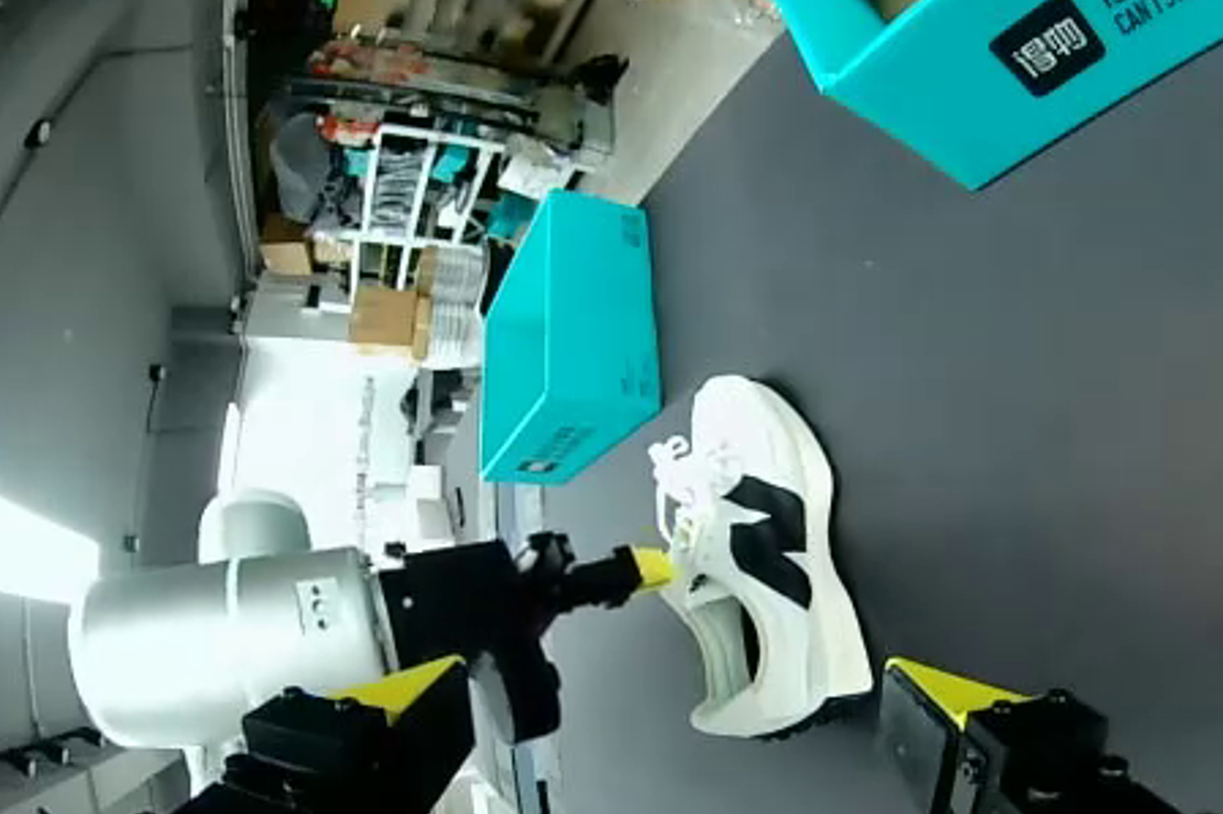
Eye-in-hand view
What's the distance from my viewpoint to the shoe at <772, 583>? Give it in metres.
0.368

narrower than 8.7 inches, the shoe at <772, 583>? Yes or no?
Yes

